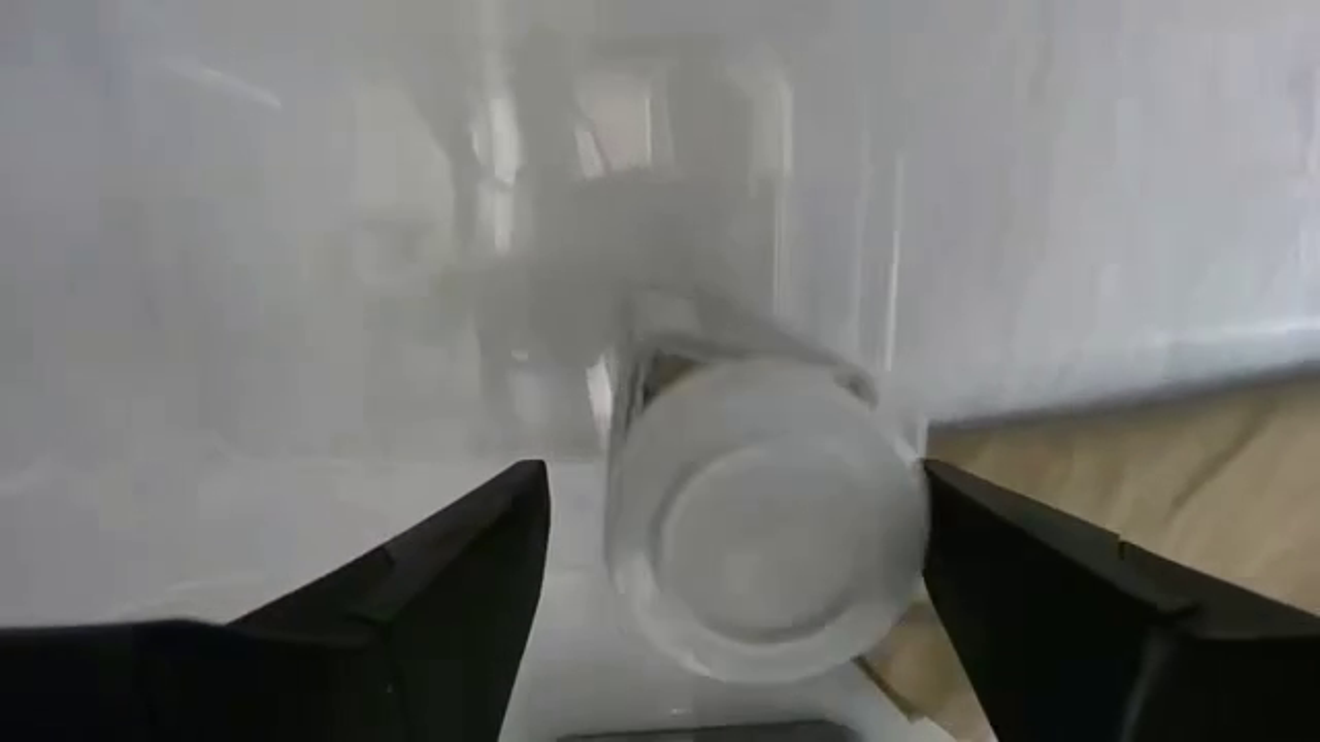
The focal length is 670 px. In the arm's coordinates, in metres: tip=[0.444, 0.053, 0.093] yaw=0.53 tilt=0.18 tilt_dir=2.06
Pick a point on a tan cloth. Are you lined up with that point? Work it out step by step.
Tan cloth: at (1189, 475)
Where the gripper would land: (732, 488)
Offset right in the image: about 0.140 m
Offset up in the image: about -0.025 m
Image right, in the arm's axes = (cos(yaw), sin(yaw)) = (cos(0.53), sin(0.53)) = (0.863, 0.506)
Image up, in the arm's axes = (-sin(yaw), cos(yaw)) = (-0.506, 0.863)
Move = offset right * image right + offset up * image up = 0.140 * (0.863, 0.506) + (-0.025) * (-0.506, 0.863) = (0.133, 0.049) m
Goal = tip + move = (0.444, 0.053) + (0.133, 0.049) = (0.577, 0.102) m
Distance to move = sqrt(0.133^2 + 0.049^2) = 0.142 m
Lined up (within 0.02 m)? 0.142 >= 0.02, so no
